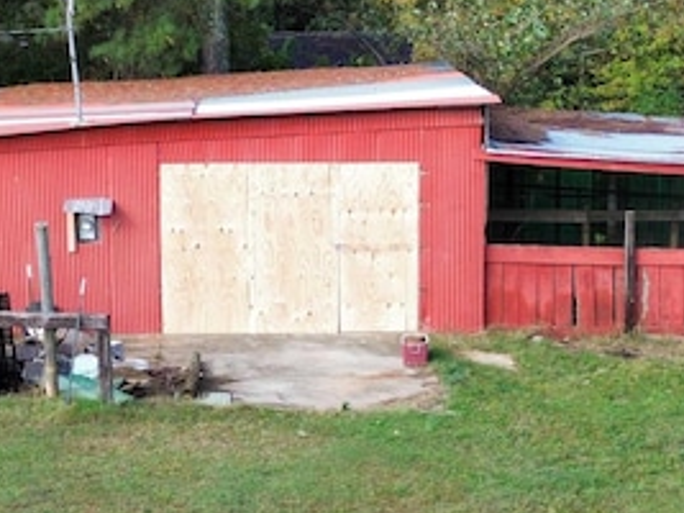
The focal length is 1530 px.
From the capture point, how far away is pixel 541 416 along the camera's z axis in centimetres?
1287

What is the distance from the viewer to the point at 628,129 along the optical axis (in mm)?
19705

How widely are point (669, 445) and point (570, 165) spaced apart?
15.3 feet

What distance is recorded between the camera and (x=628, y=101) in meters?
39.9

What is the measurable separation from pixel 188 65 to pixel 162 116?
24.1ft

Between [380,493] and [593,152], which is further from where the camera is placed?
[593,152]

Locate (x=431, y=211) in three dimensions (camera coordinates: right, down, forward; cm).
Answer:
(95, -47, 1647)

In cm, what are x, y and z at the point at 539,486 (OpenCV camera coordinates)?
(138, 162, 1088)

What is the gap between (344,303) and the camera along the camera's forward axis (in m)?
16.5

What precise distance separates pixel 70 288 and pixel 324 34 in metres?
20.3

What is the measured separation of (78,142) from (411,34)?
1154 centimetres

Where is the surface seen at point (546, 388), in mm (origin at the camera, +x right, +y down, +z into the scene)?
(1830, 1188, 13923)

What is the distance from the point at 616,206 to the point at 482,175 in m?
3.16

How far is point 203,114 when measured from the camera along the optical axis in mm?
16188

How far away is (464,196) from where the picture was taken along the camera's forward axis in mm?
16427

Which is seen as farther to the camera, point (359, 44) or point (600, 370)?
point (359, 44)

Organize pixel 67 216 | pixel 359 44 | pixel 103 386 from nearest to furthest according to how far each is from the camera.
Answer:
1. pixel 103 386
2. pixel 67 216
3. pixel 359 44

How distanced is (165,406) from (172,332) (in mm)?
3649

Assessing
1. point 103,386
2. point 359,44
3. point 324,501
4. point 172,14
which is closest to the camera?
point 324,501

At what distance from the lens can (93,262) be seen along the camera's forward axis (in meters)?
16.5

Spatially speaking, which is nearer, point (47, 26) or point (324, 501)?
point (324, 501)

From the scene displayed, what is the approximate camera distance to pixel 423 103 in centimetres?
1619

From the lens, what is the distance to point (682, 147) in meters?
17.7
